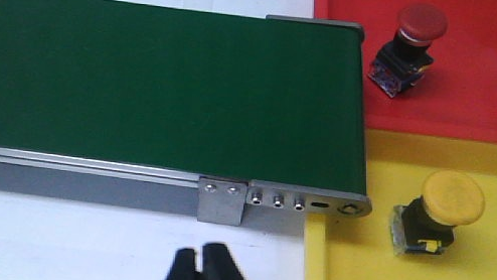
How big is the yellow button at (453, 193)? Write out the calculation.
Actual size ~ 3.6 cm
Edges: (453, 171), (453, 225)
Apparent size = 225 - 171 = 54 px
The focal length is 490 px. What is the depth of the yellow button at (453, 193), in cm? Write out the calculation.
Distance from the camera = focal length * actual size / apparent size = 490 * 3.6 / 54 = 32.7 cm
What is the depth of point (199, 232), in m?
0.38
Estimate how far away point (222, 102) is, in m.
0.36
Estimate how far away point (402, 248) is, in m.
0.35
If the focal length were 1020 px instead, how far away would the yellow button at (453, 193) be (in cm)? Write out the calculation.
Distance from the camera = focal length * actual size / apparent size = 1020 * 3.6 / 54 = 68.0 cm
